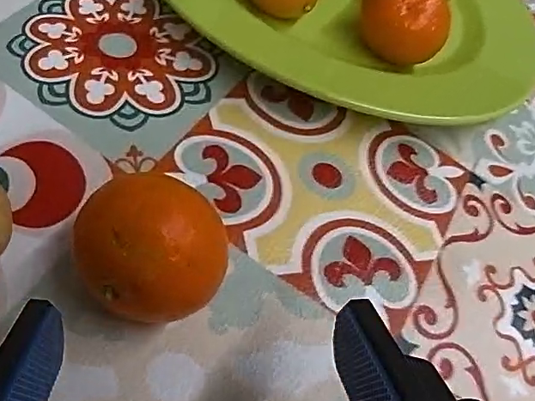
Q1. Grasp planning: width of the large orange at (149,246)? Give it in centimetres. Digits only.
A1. 3.9

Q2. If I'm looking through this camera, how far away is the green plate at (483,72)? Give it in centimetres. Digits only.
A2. 21.7

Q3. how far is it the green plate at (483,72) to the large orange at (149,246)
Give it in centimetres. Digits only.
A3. 18.3

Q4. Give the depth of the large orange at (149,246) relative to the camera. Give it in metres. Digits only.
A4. 0.122

